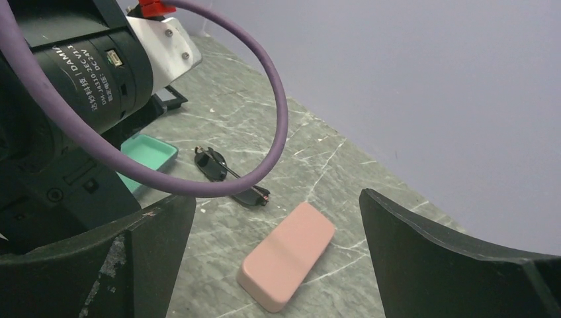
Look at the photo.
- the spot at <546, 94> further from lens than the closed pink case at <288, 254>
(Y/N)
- Y.
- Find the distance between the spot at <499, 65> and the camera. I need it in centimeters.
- Its depth is about 51.7 cm.
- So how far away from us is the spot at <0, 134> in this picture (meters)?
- I'd estimate 0.104 m.
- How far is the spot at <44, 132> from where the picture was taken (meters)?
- I'd say 0.110 m.
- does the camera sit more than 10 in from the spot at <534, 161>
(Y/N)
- Y.
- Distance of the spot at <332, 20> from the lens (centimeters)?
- Close to 67.1 cm.
